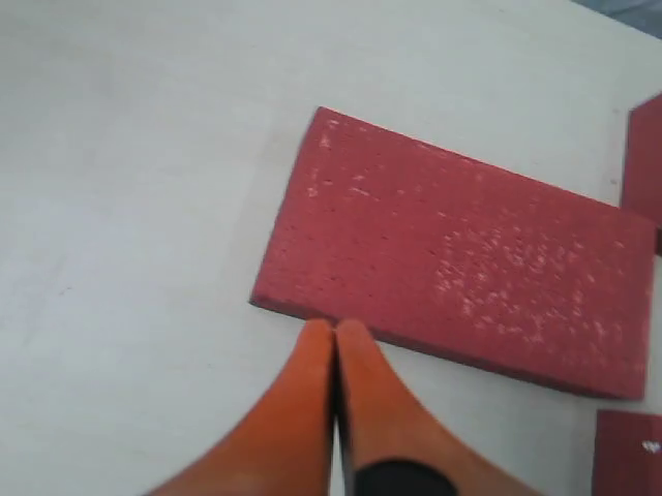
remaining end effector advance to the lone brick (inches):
6.8
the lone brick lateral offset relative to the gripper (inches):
3.1 to the right
